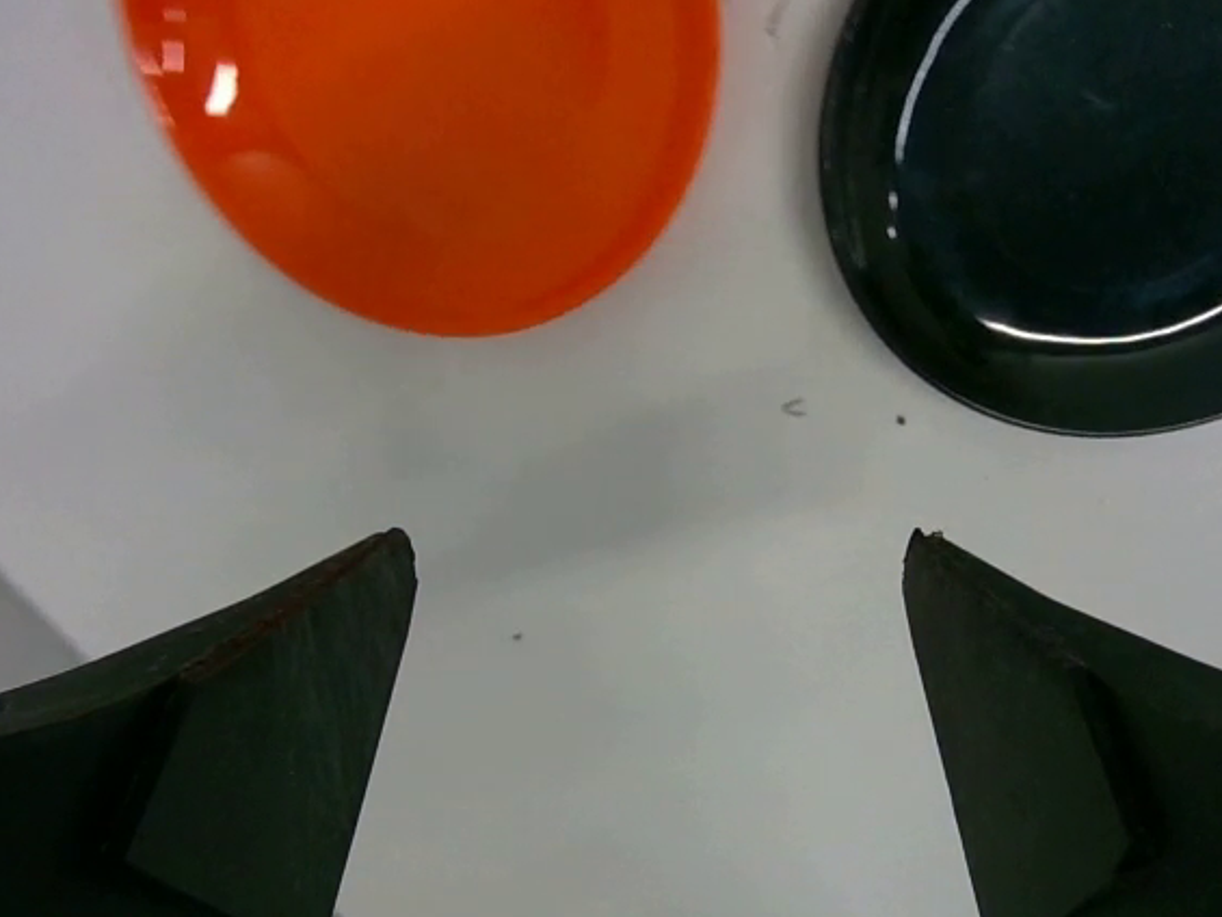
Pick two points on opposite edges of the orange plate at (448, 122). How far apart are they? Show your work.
Actual size ≈ 14.5 cm
Edge pixels: (167, 130), (706, 130)
Size in the image = 706 - 167 = 539 px
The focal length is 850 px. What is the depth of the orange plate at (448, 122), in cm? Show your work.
Depth = focal length × actual size / size in the image = 850 × 14.5 / 539 = 22.9 cm
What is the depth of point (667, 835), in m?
0.350
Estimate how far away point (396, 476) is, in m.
0.283
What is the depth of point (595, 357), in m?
0.253
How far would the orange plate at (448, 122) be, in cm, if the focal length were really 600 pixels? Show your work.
Depth = focal length × actual size / size in the image = 600 × 14.5 / 539 = 16.1 cm
